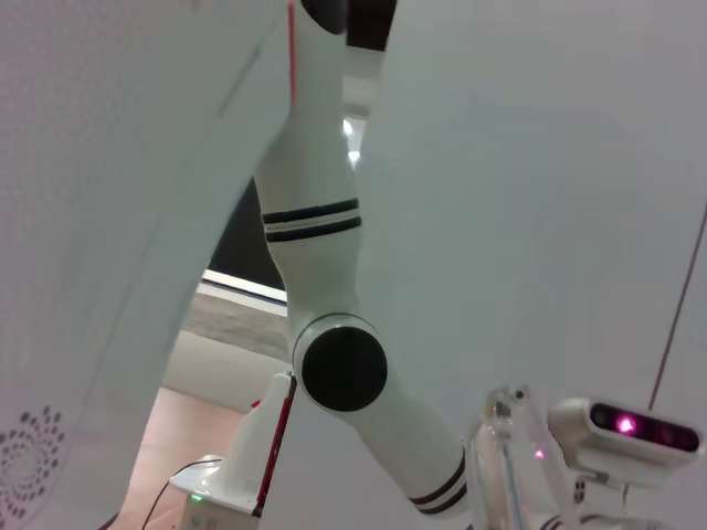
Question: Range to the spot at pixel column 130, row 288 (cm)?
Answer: 25.6 cm

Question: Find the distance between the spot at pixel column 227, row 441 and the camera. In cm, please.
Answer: 281.6 cm

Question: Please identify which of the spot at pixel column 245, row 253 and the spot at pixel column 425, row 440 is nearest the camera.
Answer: The spot at pixel column 425, row 440

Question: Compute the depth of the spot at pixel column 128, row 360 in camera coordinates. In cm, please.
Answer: 27.2 cm

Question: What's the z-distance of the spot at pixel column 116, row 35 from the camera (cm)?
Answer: 19.8 cm

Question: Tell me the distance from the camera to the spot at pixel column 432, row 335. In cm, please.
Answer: 75.4 cm

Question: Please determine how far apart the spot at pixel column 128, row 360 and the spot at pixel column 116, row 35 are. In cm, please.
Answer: 13.1 cm

